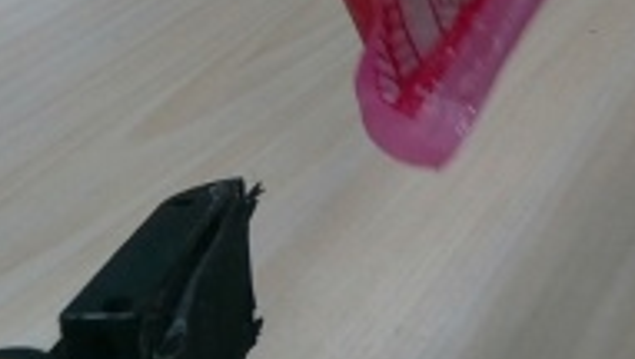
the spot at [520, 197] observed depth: 19.6 cm.
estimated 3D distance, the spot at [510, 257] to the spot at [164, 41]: 14.8 cm.
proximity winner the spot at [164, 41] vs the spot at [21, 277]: The spot at [21, 277].
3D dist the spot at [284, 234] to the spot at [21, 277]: 6.6 cm.
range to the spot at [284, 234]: 19.5 cm.
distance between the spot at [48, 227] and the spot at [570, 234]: 13.9 cm.
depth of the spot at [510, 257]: 18.2 cm.
